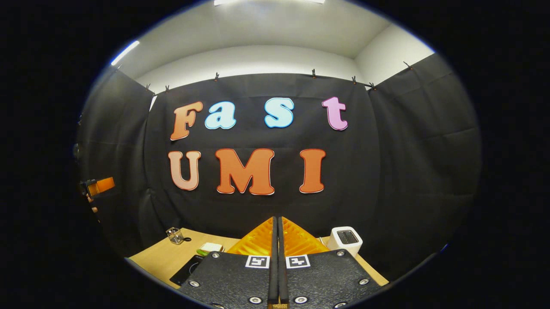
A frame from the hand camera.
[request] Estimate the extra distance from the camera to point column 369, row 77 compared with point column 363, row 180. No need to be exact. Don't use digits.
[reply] three hundred thirty millimetres
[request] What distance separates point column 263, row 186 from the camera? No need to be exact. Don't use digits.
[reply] eight hundred eleven millimetres
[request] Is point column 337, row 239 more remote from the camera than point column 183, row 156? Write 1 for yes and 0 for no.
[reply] 0
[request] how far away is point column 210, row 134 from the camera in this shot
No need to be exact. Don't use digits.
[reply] eight hundred thirty-eight millimetres
